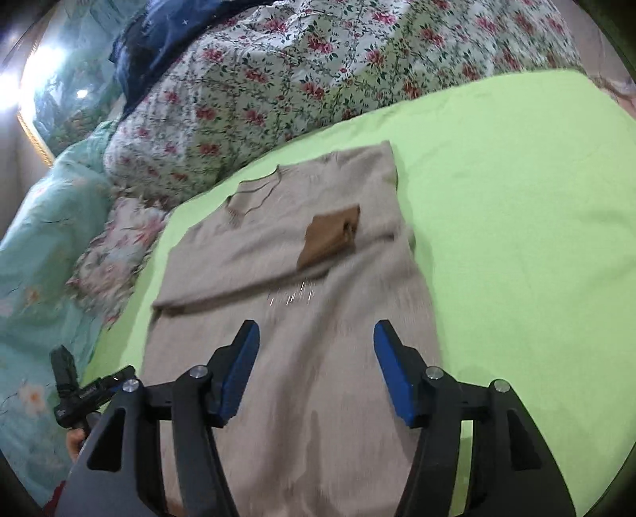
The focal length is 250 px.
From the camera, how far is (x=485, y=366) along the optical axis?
0.127 meters

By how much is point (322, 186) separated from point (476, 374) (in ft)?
1.001

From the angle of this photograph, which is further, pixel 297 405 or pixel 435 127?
pixel 435 127

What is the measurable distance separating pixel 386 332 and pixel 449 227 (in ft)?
0.507

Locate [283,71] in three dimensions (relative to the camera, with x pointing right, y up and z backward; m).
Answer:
(-0.066, 0.378, -0.370)

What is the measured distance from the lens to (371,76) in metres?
0.365

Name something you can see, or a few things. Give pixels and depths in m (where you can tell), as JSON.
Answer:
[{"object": "teal floral blanket", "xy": [40, 239]}, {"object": "small beige sweater", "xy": [302, 318], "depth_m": 0.238}, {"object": "green sheet", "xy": [517, 199], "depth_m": 0.172}, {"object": "floral quilt", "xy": [298, 80], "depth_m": 0.382}, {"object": "brown ribbed cuff", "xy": [330, 235], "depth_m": 0.258}]

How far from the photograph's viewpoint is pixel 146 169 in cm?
56.8

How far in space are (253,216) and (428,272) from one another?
0.299m

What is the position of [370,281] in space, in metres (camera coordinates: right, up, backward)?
(0.049, -0.015, -0.223)

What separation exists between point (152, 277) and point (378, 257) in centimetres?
57.6

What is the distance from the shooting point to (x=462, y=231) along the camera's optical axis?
19.7 centimetres

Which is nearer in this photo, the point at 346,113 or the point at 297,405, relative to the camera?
the point at 297,405

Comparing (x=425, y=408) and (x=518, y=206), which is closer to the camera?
(x=425, y=408)

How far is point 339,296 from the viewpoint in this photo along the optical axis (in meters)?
0.228

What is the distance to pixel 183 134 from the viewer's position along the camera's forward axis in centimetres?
46.8

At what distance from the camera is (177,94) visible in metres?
0.392

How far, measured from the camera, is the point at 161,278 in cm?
50.0
